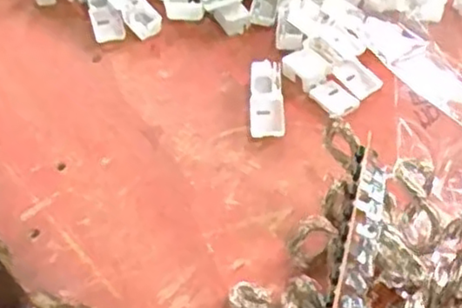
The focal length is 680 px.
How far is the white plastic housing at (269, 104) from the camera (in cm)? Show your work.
Edges: (265, 59), (267, 137)
True size ~ 4.6 cm
Apparent size = sqrt((267 - 265)**2 + (137 - 59)**2) = 78 px
Distance = focal length * true size / apparent size = 680 * 4.6 / 78 = 40.1 cm
